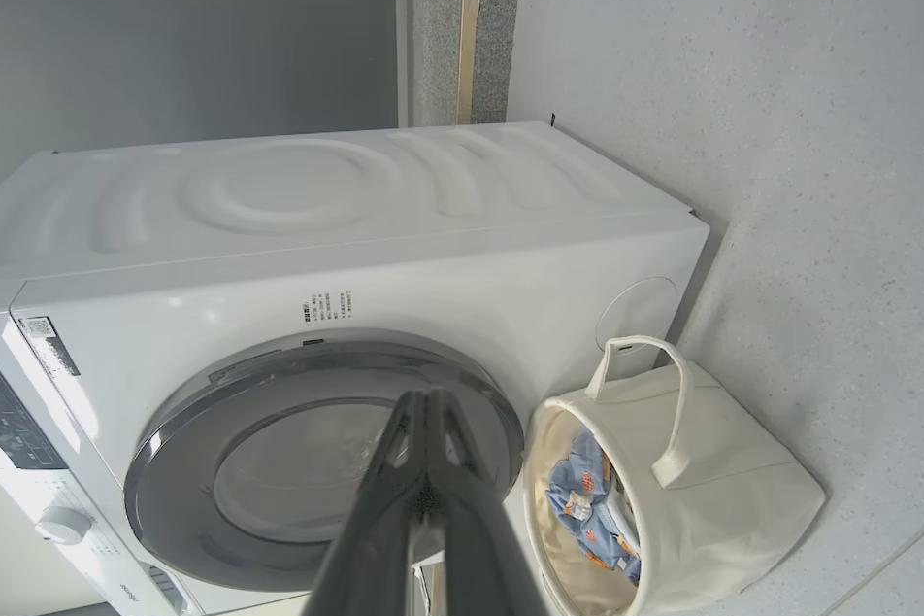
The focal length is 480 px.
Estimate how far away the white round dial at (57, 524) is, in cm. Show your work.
Real size ≈ 4.9 cm
Opposite edges: (40, 519), (85, 533)
Size in pixels = √((85 − 40)² + (533 − 519)²) = 47 px
Distance = focal length × real size / size in pixels = 480 × 4.9 / 47 = 50.0 cm
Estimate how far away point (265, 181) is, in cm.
52.1
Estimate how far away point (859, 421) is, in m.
0.350
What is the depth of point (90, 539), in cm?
56.0
